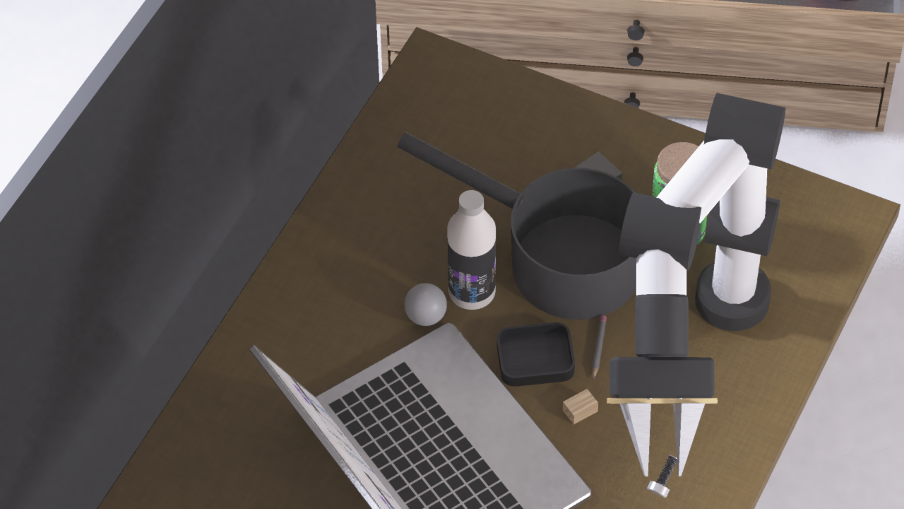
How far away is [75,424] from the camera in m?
3.175

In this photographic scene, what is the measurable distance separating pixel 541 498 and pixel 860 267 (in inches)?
21.18

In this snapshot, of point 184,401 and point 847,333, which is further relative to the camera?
point 847,333

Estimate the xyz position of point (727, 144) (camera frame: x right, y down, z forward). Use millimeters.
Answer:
(300, -120, 2872)

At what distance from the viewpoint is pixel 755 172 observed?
295.8cm

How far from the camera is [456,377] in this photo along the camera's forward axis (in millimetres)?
3240

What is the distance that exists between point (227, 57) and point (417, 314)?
0.394 meters

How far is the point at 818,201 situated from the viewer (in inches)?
134.30

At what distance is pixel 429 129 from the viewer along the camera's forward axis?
3.490m

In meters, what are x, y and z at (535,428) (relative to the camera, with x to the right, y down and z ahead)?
(0.101, 0.211, 3.195)

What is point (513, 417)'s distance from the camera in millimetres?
3205

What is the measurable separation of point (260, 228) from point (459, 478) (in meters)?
0.543

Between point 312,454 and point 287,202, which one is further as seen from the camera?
point 287,202

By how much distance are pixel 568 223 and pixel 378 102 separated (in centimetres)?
32.3

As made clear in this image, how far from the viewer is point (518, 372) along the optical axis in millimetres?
3254

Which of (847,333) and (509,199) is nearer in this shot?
(509,199)

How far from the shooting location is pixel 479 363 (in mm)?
3252
